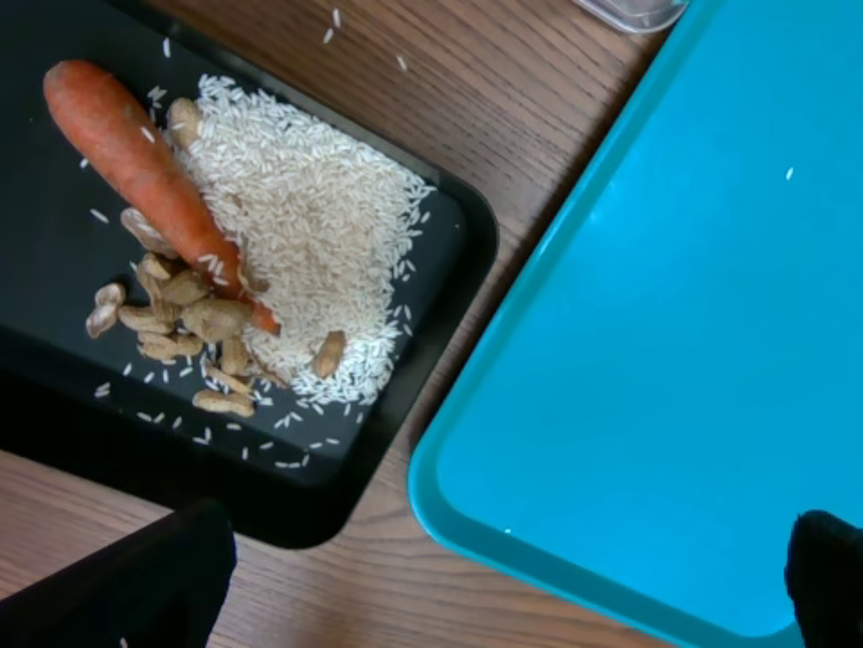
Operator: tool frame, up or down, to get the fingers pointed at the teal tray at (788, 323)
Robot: Shift down.
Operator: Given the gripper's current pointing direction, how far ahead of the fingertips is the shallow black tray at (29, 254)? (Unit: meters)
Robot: It's 0.17 m.
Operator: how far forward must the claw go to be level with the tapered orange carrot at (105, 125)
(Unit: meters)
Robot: Approx. 0.16 m.
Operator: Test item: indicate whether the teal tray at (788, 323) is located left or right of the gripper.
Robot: right
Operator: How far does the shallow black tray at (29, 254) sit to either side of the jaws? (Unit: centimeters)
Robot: Around 21 cm left.
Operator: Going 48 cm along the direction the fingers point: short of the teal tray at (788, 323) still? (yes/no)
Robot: no
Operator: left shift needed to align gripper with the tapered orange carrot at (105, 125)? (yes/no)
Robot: yes
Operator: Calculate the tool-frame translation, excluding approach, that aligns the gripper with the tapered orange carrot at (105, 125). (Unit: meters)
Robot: It's 0.15 m left and 0.04 m up.
